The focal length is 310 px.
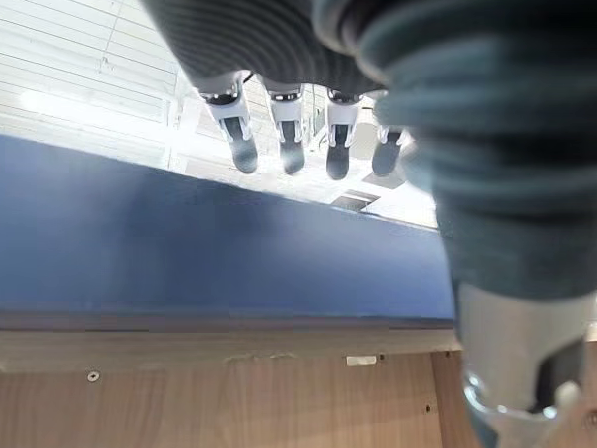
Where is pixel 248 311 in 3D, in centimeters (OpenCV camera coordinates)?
(-1.2, 2.0, 7.1)

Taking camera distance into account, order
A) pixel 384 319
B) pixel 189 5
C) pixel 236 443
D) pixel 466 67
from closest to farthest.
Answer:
pixel 466 67 < pixel 189 5 < pixel 384 319 < pixel 236 443

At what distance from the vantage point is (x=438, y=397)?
18.91 inches

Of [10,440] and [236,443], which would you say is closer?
[10,440]

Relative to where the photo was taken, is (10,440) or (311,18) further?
(10,440)

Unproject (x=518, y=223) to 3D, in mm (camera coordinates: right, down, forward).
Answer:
(39, 0, 55)

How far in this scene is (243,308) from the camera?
2.78 inches

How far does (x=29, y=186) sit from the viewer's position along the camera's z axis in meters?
0.06

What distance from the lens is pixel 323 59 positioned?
0.264ft

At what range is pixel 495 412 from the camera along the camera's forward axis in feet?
0.25

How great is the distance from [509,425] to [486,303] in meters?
0.04

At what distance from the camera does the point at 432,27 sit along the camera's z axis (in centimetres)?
4.9

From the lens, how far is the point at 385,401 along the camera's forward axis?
17.37 inches

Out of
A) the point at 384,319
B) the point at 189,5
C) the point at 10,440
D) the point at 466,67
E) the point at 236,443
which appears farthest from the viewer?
the point at 236,443

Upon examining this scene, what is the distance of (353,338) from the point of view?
0.11 metres

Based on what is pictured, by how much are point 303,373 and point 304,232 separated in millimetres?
360

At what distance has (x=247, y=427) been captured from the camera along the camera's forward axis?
0.35m

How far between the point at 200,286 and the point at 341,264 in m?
0.04

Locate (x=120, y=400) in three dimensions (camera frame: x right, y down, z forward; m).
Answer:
(-0.170, 0.169, 0.293)

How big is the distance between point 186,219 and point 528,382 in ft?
0.28

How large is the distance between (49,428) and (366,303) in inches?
13.10

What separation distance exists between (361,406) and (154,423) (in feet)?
0.87

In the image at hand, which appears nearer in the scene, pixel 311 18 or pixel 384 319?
pixel 311 18
